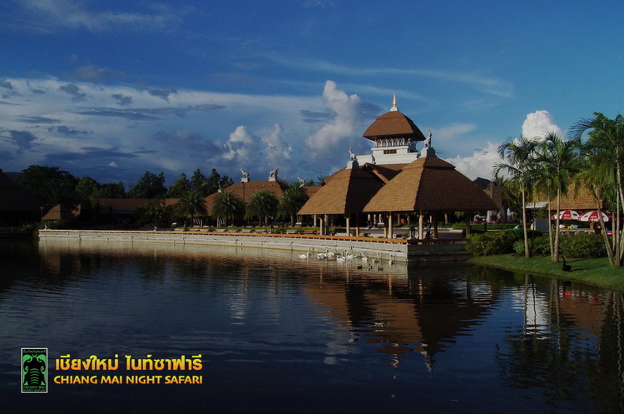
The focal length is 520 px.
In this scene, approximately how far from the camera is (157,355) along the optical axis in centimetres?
1320

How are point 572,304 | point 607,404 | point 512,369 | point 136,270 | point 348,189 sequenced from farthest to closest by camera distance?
point 348,189, point 136,270, point 572,304, point 512,369, point 607,404

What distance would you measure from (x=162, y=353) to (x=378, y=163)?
68.0 metres

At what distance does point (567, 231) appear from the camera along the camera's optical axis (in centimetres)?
4341

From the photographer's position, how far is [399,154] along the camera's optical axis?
7856 centimetres

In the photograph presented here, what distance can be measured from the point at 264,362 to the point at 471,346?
5.57 meters

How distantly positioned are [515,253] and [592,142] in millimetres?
12064

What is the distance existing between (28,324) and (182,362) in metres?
7.37

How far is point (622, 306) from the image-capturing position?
18953mm

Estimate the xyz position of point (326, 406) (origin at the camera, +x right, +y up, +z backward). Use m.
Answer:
(0.28, -3.86, -10.11)

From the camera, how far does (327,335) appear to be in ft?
49.9

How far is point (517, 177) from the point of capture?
3238 cm

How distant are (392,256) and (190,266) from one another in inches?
562

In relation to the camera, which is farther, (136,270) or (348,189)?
(348,189)

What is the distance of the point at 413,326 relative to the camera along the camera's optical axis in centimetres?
1627

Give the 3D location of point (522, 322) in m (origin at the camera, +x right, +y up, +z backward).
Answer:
(6.77, -3.73, -16.78)

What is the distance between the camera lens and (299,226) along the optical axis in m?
70.6

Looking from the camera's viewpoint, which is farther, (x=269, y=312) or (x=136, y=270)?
(x=136, y=270)

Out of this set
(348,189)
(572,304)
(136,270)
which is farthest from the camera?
(348,189)

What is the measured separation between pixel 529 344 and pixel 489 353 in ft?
5.25

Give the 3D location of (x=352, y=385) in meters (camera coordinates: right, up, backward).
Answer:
(0.86, -3.82, -11.16)

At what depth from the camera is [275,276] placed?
29.6 metres

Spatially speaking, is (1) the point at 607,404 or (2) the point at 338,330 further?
(2) the point at 338,330
